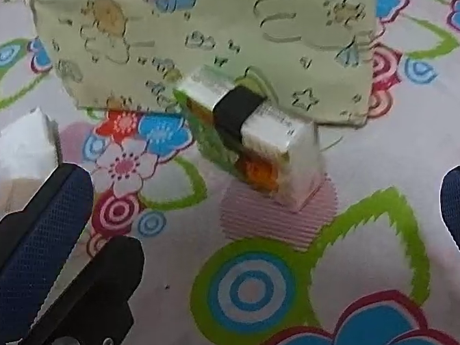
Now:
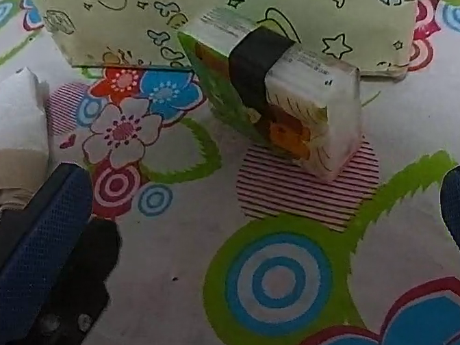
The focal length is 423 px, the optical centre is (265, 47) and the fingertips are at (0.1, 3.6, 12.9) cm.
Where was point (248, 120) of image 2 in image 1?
[229, 160]
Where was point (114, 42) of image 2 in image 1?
[117, 90]
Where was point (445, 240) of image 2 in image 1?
[393, 260]
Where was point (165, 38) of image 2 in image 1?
[161, 89]
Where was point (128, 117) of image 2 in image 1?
[128, 154]
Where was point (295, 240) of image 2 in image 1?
[266, 258]
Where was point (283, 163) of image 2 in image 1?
[257, 195]
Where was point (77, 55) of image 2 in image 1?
[83, 99]
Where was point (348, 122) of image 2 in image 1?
[309, 163]
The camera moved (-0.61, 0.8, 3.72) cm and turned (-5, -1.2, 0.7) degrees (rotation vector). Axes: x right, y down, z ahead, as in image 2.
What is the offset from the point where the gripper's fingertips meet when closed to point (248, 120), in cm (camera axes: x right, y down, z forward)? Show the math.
Same point in image 1: (229, 160)
Lens distortion: small
Corrected for the turn = (229, 160) rotated by (5, 1.2, -0.7) degrees = (240, 121)
Disparity in x = 240 - 248 = -8 px, too small to triangulate
Depth by eye: about 16.7 cm
Right of the camera = (x - centre x) * depth / focal length = (248 - 265) * 16.7 / 423 = -0.7 cm
Down from the camera = (y - centre y) * depth / focal length = (120 - 47) * 16.7 / 423 = 2.9 cm
Offset = (right, down, depth) - fingertips = (-0.7, 2.9, 16.7) - (0.1, 3.6, 12.9) = (-0.8, -0.7, 3.8) cm
Between the fingers? no
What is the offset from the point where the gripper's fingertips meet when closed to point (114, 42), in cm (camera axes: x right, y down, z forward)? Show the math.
Same point in image 1: (117, 90)
Lens distortion: too large to triangulate
Depth by eye: about 21.0 cm
Right of the camera: about -7.9 cm
Down from the camera: about -0.3 cm
Offset = (right, down, depth) - fingertips = (-7.9, -0.3, 21.0) - (0.1, 3.6, 12.9) = (-8.0, -3.9, 8.1) cm
Between the fingers? no
